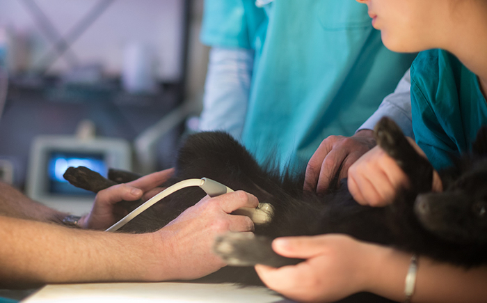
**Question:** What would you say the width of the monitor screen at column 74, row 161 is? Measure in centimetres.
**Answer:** 15.5 cm.

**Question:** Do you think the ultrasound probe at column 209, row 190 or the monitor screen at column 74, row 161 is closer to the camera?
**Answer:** The ultrasound probe.

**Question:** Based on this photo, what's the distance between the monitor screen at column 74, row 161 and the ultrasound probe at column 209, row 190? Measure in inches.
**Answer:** 44.6 in.

